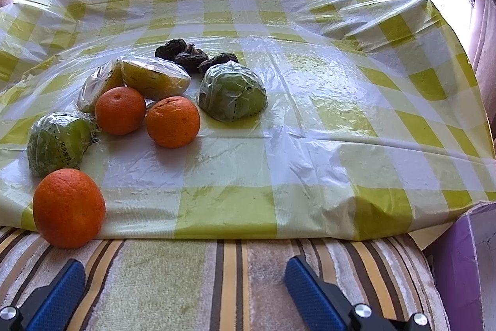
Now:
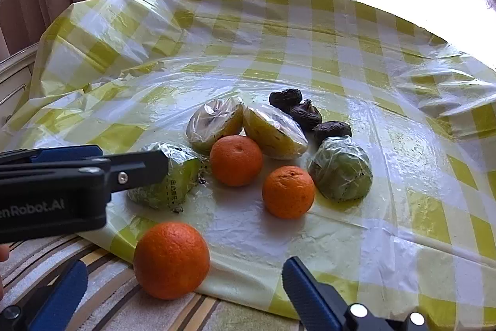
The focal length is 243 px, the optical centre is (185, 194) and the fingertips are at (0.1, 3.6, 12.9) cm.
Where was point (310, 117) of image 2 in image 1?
[194, 58]
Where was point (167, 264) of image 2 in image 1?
[56, 199]
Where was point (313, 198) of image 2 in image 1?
[197, 119]
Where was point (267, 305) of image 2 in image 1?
[172, 231]
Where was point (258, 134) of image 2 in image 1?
[135, 80]
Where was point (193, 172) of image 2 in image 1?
[84, 132]
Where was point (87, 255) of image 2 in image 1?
[4, 240]
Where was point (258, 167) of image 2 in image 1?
[140, 109]
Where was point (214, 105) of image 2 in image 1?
[98, 71]
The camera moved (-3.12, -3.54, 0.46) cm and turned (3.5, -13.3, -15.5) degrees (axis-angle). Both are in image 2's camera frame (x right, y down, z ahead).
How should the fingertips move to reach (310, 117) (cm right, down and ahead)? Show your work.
Match in image 1: (194, 58)
Lens distortion: too large to triangulate
Depth ~ 21.8 cm
Right of the camera ~ 12.9 cm
Down from the camera ~ -7.9 cm
Offset = (right, down, depth) - fingertips = (12.9, -7.9, 21.8) - (0.1, 3.6, 12.9) = (12.8, -11.5, 8.9) cm
Between the fingers? no
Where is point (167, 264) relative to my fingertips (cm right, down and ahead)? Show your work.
Match in image 1: (56, 199)
Lens distortion: large, but it has little effect on this depth
With the camera's turn undone = (56, 199) rotated by (-3.5, 13.3, 15.5) degrees = (122, 188)
Shift in y = 188 - 264 = -76 px
Pixels from centre = 188 - 194 = -6 px
Depth = (focal length * move down - pixels from centre * move ahead) / shift = (243 * (-3.54) - (-6) * 0.46) / (-76) = (-860.22 - (-2.76)) / (-76) = -857.46 / (-76) = 11.3 cm
Right of the camera ~ -0.9 cm
Down from the camera ~ 3.4 cm
Offset = (right, down, depth) - fingertips = (-0.9, 3.4, 11.3) - (0.1, 3.6, 12.9) = (-1.0, -0.2, -1.6) cm
Between the fingers? yes
